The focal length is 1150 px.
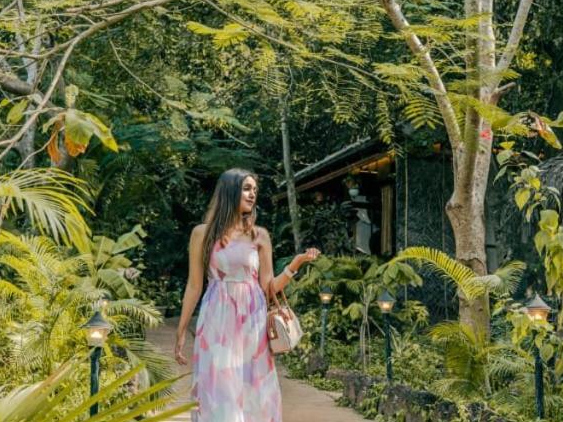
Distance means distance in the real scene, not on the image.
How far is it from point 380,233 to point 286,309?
45.0 ft

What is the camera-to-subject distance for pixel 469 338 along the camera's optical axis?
9.14 meters

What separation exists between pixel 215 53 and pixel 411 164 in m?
4.52

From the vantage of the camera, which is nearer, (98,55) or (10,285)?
(10,285)

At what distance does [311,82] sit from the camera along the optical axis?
13525 millimetres

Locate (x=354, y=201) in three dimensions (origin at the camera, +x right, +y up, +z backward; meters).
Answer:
(1.15, 0.15, -18.06)

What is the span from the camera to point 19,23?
7288 mm

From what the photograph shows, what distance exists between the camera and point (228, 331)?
5.49 m

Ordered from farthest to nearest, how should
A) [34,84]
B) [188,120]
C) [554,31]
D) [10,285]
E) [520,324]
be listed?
1. [188,120]
2. [554,31]
3. [34,84]
4. [10,285]
5. [520,324]

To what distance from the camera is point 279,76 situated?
40.1 ft

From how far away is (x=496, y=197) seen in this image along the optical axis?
52.7 feet

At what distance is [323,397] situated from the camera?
477 inches

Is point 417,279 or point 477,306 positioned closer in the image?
point 477,306

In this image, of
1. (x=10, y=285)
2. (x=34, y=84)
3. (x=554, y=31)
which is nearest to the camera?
(x=10, y=285)

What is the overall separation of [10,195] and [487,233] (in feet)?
39.5

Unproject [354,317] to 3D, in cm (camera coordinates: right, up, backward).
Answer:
(85, -124, -1335)

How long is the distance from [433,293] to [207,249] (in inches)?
435

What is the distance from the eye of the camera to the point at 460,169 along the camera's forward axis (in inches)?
420

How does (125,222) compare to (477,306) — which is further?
(125,222)

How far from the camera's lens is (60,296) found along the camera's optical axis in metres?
9.20

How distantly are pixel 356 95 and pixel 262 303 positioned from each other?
239 inches

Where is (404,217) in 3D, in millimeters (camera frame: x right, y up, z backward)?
(1822, -96, -16953)

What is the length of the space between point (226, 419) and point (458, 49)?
7.07 m
